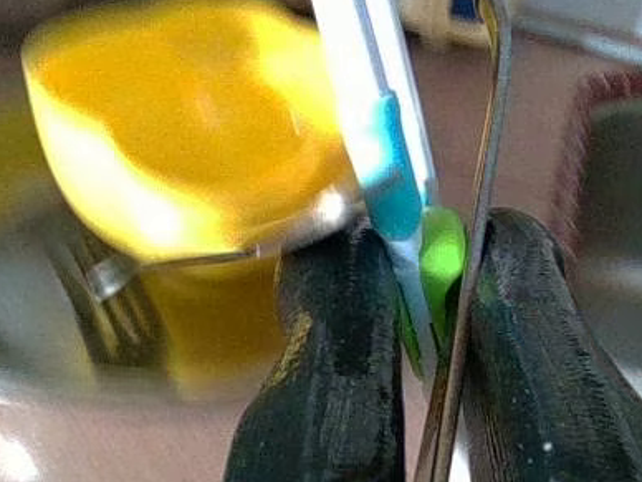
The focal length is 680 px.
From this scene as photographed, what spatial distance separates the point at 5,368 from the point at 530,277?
0.15 m

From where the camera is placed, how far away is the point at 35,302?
0.640ft

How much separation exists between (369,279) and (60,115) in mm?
130

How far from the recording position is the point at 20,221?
8.78 inches

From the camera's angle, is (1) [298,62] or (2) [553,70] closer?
(1) [298,62]

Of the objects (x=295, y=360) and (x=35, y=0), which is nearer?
(x=295, y=360)

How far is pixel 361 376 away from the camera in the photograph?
6.6cm

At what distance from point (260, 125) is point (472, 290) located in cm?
15.2

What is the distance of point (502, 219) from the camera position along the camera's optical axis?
0.293 feet

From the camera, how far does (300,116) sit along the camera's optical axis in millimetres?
218

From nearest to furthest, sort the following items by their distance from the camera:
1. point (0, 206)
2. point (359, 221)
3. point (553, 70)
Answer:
point (359, 221)
point (0, 206)
point (553, 70)

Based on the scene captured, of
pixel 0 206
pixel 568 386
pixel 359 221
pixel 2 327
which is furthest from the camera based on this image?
pixel 0 206

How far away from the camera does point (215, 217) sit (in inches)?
6.58

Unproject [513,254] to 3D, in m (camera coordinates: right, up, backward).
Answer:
(0.024, -0.002, -0.081)

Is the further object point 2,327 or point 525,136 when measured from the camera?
point 525,136

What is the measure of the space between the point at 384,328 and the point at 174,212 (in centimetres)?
10.5

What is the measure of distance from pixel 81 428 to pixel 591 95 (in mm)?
332

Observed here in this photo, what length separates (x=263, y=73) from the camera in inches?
9.37

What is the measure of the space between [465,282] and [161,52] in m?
0.19

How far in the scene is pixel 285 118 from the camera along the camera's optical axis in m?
0.22

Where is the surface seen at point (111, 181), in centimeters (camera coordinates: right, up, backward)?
(-5.2, 1.5, -17.3)

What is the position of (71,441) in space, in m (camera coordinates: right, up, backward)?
(-0.059, -0.048, -0.167)

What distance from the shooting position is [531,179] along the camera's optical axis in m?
0.29
